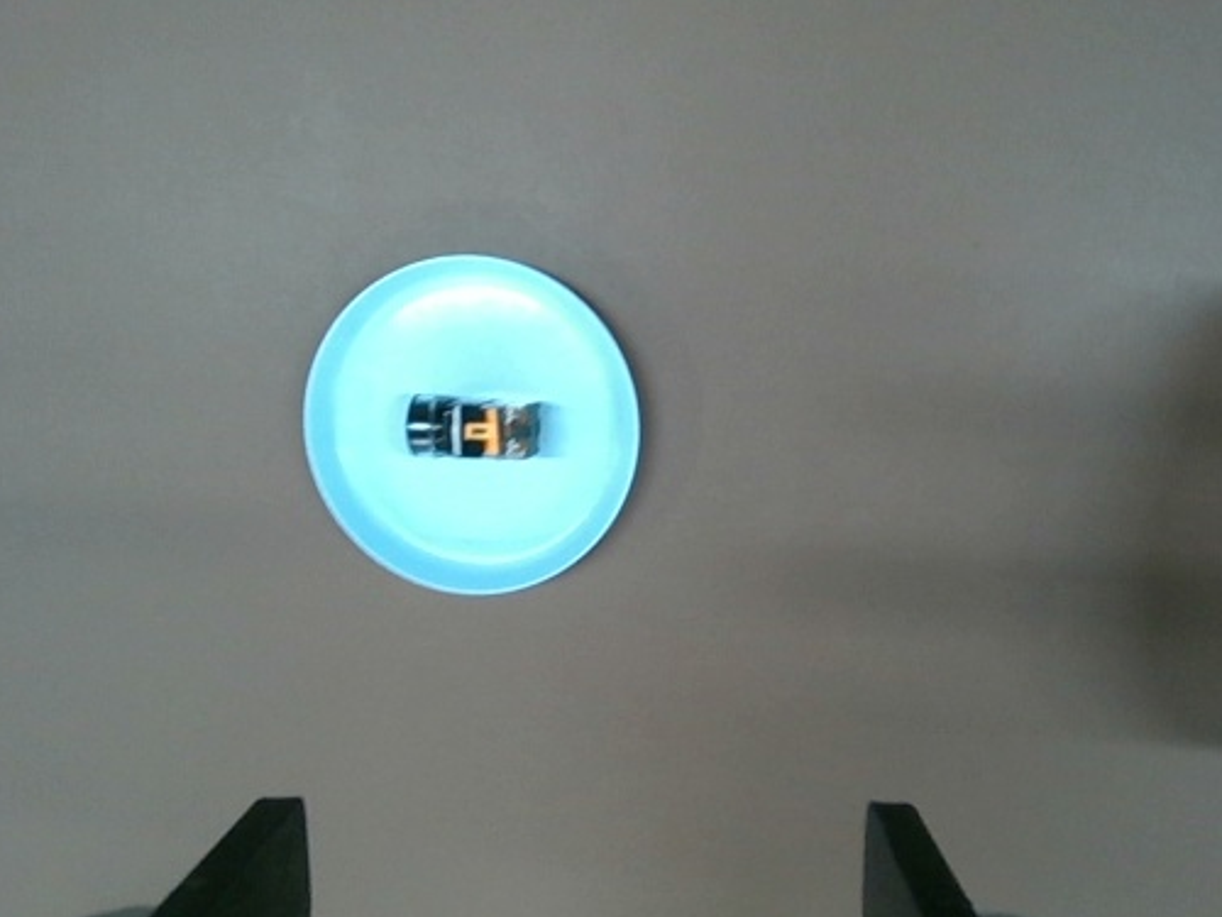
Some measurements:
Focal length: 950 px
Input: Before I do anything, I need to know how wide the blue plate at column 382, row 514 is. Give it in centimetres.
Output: 18.6 centimetres
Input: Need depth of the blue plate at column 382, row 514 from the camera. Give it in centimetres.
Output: 53.9 centimetres
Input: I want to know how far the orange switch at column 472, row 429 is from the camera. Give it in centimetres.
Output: 49.3 centimetres
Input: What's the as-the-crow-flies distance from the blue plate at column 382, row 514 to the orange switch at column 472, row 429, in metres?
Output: 0.088 metres
